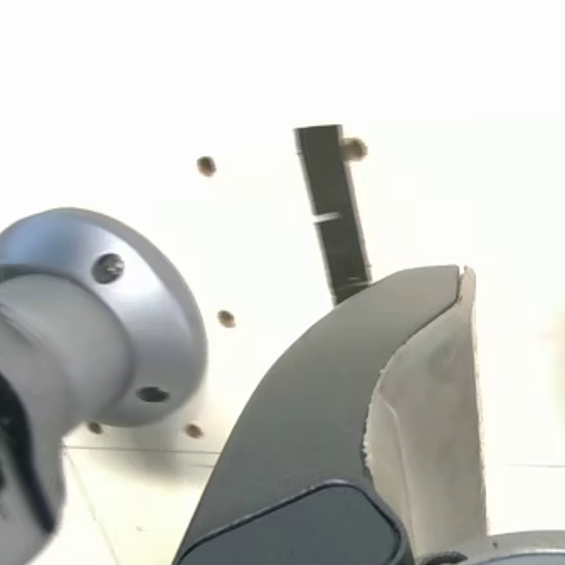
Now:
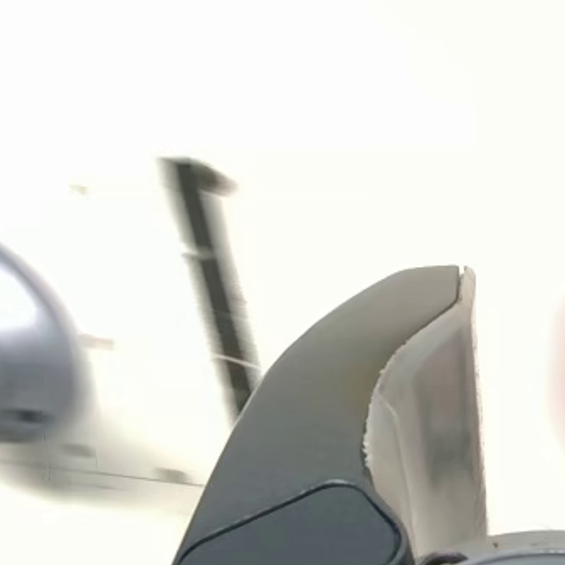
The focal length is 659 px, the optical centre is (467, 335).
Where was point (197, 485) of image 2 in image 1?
hidden
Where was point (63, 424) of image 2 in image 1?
[184, 402]
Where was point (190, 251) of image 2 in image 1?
[321, 218]
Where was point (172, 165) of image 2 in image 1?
[305, 134]
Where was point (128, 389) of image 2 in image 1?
[247, 364]
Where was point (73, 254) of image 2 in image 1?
[198, 232]
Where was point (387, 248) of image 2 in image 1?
[520, 202]
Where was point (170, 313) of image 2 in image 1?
[295, 284]
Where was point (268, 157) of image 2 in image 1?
[403, 120]
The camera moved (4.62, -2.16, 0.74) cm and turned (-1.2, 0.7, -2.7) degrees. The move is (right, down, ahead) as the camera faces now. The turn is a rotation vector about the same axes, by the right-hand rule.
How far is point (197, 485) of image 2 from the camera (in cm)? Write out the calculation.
In image 1: hidden, so can't triangulate
Depth ~ 30.7 cm
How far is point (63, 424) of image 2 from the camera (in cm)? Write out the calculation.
In image 1: (184, 402)
Lens distortion: small
With the camera's turn undone = (184, 402) rotated by (1.2, -0.7, 2.7) degrees = (172, 375)
Shift in x = 172 - 63 = 109 px
Pixels from centre = 172 - 467 = -295 px
Depth = (focal length * move right - pixels from centre * move ahead) / shift = (659 * 4.62 - (-295) * 0.74) / 109 = (3044.58 - (-218.3)) / 109 = 3262.88 / 109 = 29.9 cm
